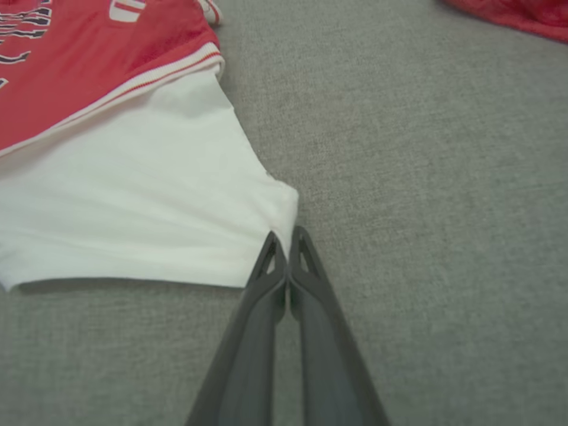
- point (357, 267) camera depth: 11 cm
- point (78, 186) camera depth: 13 cm
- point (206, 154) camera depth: 13 cm
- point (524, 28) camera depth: 15 cm
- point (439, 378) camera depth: 9 cm
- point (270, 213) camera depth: 11 cm
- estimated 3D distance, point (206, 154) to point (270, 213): 4 cm
